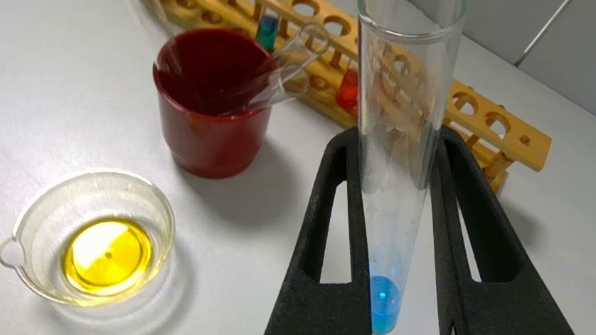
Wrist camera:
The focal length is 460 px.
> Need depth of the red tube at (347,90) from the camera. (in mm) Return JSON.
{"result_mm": 406}
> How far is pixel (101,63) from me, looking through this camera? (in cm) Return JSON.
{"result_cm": 41.4}
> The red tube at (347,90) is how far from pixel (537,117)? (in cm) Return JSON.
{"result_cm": 23.5}
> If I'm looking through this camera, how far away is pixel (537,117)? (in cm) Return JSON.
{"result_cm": 48.4}
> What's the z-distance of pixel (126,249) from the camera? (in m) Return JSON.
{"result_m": 0.335}
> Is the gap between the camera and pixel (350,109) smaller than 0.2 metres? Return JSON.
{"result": false}
